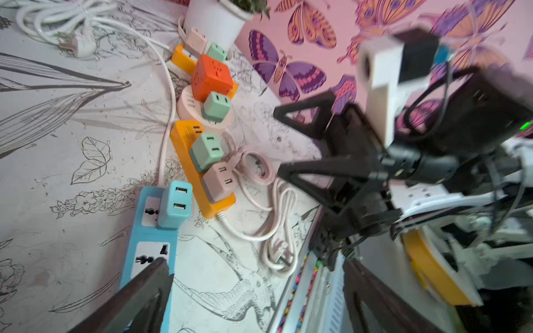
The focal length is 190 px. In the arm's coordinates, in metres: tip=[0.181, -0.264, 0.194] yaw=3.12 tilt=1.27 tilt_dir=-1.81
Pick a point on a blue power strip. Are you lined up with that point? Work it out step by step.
Blue power strip: pixel (152, 242)
Spot straight below the gripper: (161, 307)
Gap right in the picture ~ -0.035 m
Gap up in the picture ~ 0.050 m
Picture right, in the arm's axes = (cos(yaw), sin(yaw)) = (cos(3.12), sin(3.12)) = (-1.000, 0.022)
Picture up, in the arm's axes = (-sin(yaw), cos(yaw)) = (-0.022, -1.000)
Move = gap right * picture right + gap up * picture up = -0.035 * (-1.000, 0.022) + 0.050 * (-0.022, -1.000) = (0.034, -0.051) m
Goal = tip + move = (0.181, -0.264) + (0.034, -0.051) = (0.215, -0.315) m
Distance to move = sqrt(0.034**2 + (-0.051)**2) = 0.061 m
Lined up (within 0.02 m)? 0.061 >= 0.02, so no
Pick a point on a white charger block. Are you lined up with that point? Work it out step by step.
White charger block: pixel (189, 106)
Spot straight below the gripper: (161, 307)
Gap right in the picture ~ -0.052 m, ignoring height (the point only appears right of the landing spot because of the viewpoint)
Gap up in the picture ~ 0.279 m
Picture right, in the arm's axes = (cos(yaw), sin(yaw)) = (cos(3.12), sin(3.12)) = (-1.000, 0.022)
Picture up, in the arm's axes = (-sin(yaw), cos(yaw)) = (-0.022, -1.000)
Move = gap right * picture right + gap up * picture up = -0.052 * (-1.000, 0.022) + 0.279 * (-0.022, -1.000) = (0.046, -0.280) m
Goal = tip + move = (0.181, -0.264) + (0.046, -0.280) = (0.227, -0.544) m
Distance to move = sqrt(0.046**2 + (-0.280)**2) = 0.284 m
Lined up (within 0.02 m)? 0.284 >= 0.02, so no
